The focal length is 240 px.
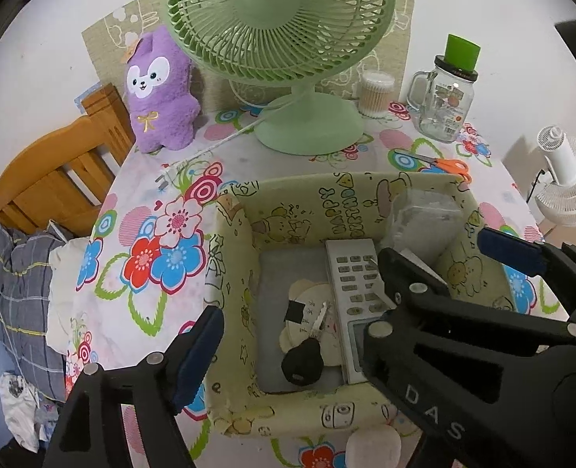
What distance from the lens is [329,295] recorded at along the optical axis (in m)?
0.20

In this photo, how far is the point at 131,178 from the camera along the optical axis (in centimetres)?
34.8

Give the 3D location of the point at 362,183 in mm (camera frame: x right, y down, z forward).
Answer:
(54, -37, 169)

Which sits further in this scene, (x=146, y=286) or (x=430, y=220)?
(x=146, y=286)

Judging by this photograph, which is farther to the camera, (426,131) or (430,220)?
(426,131)

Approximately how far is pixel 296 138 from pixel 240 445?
37.2 centimetres

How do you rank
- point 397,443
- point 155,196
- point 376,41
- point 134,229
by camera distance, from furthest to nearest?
point 155,196 → point 134,229 → point 376,41 → point 397,443

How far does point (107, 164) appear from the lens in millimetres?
489

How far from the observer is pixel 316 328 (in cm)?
18.6

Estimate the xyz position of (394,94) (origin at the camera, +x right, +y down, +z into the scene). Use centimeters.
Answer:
(21.2, -28.7, 40.3)

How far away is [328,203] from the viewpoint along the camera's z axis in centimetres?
18.1

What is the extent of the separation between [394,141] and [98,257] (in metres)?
0.48

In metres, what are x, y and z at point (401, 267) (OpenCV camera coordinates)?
(0.051, 0.015, 0.100)

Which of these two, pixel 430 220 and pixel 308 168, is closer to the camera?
pixel 430 220

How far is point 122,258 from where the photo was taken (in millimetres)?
265

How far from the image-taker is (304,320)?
7.55 inches

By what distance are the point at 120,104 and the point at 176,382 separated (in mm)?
523

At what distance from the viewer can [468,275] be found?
152 millimetres

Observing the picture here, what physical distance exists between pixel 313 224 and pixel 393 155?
208 millimetres

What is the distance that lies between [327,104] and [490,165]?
12.04 inches

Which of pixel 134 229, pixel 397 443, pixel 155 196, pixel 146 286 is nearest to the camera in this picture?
pixel 397 443

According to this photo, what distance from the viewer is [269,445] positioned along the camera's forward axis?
15.0 centimetres

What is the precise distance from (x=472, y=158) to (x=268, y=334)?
1.356ft
